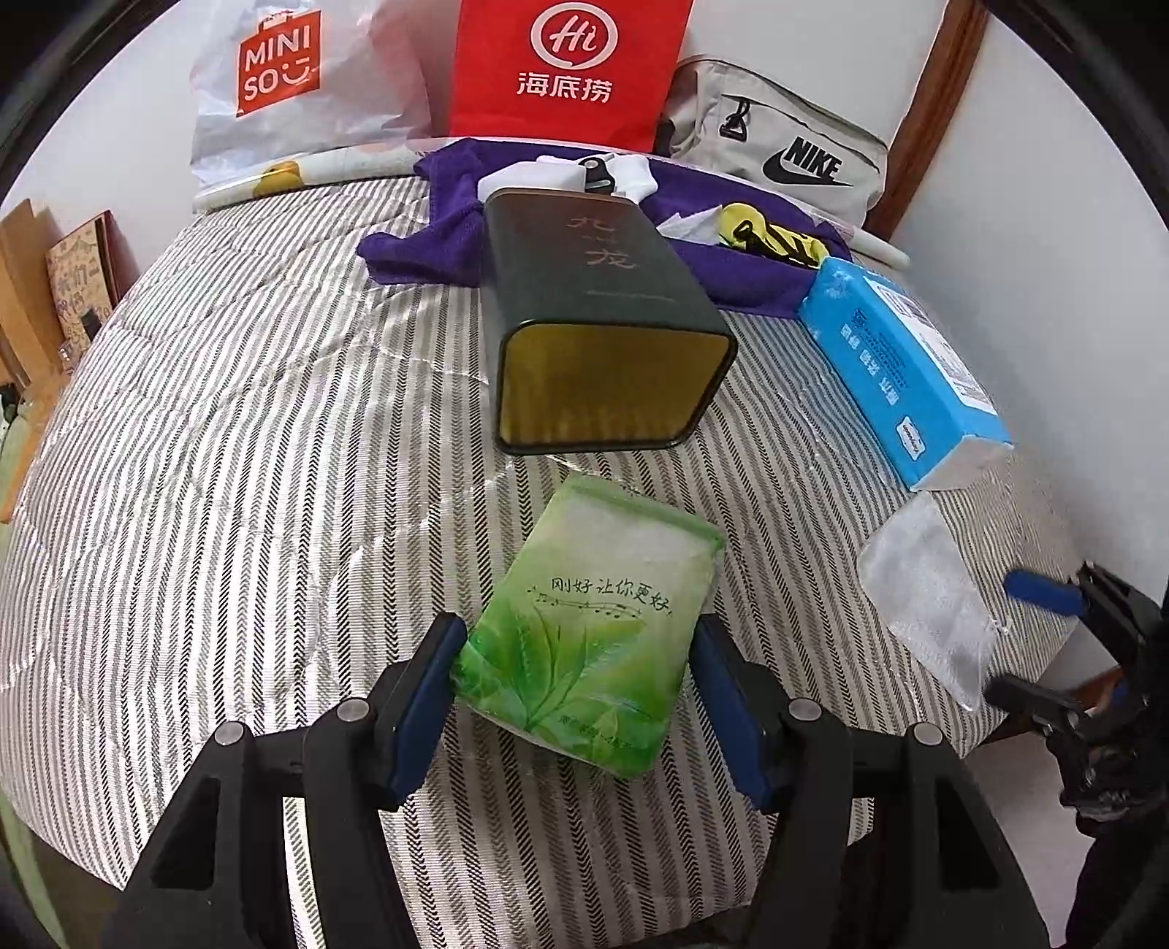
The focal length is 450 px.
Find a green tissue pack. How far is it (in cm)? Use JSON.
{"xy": [574, 657], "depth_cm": 10.4}
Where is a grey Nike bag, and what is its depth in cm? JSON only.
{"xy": [842, 176], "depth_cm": 38.3}
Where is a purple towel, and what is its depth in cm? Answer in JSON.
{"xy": [444, 252], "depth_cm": 20.0}
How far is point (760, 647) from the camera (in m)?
0.15
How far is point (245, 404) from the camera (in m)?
0.16
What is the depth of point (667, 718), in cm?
9.9
